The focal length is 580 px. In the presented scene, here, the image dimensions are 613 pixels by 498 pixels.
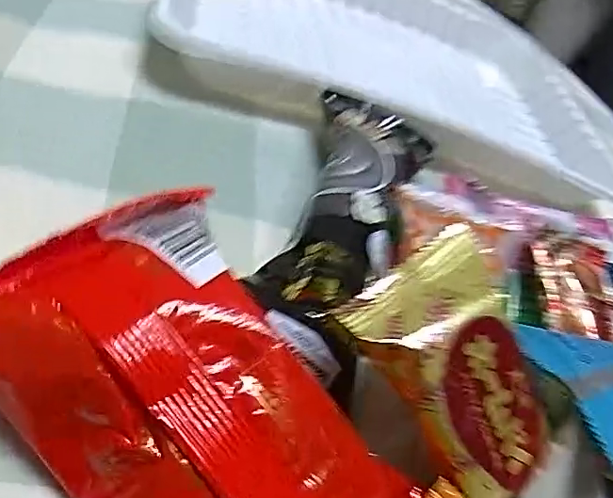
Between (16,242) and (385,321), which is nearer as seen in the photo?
(385,321)

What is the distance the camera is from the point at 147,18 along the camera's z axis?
293 mm

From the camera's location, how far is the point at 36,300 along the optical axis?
121mm

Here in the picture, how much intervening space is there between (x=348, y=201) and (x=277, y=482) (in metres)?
0.104

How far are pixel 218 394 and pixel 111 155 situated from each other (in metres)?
0.123

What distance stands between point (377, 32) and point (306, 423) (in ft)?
1.083

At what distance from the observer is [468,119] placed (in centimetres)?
35.1

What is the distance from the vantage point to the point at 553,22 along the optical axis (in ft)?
6.139

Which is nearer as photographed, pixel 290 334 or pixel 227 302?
pixel 227 302

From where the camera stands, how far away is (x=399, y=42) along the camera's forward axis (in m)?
0.393

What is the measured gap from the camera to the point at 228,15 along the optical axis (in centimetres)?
32.7

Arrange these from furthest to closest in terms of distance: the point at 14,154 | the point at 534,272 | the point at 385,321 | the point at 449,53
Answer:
the point at 449,53
the point at 534,272
the point at 14,154
the point at 385,321

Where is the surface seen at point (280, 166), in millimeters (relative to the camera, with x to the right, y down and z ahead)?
(-10, -35, 241)

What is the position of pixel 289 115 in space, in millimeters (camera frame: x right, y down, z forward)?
(-7, -63, 267)

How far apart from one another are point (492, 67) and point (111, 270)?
0.396 m

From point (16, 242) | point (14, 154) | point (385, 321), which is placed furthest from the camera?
point (14, 154)

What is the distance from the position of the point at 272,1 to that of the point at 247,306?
0.956 ft

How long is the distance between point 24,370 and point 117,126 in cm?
13.1

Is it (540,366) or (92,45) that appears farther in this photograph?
(92,45)

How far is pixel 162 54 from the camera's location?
0.270m

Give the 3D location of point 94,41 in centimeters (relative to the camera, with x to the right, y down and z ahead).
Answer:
(-9.8, -10.6, 25.9)

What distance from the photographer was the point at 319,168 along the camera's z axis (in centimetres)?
25.0

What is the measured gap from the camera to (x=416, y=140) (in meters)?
0.251
